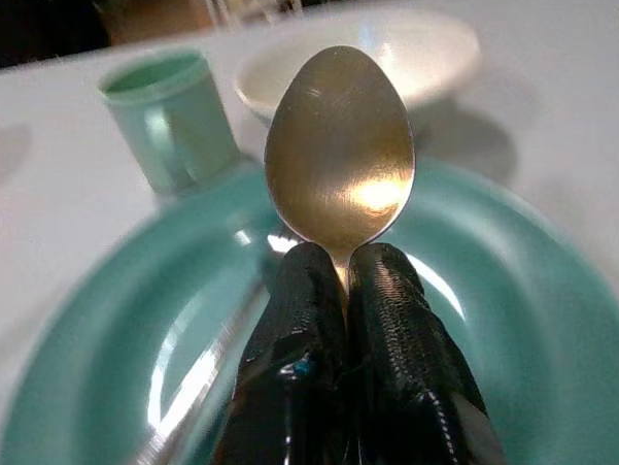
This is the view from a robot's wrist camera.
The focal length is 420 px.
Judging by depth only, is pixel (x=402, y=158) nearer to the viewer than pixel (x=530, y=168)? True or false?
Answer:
true
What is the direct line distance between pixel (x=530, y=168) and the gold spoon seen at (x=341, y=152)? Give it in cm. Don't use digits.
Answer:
seventeen centimetres
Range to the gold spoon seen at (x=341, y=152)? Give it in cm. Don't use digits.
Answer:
twelve centimetres
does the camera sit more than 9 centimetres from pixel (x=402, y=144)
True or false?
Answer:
true
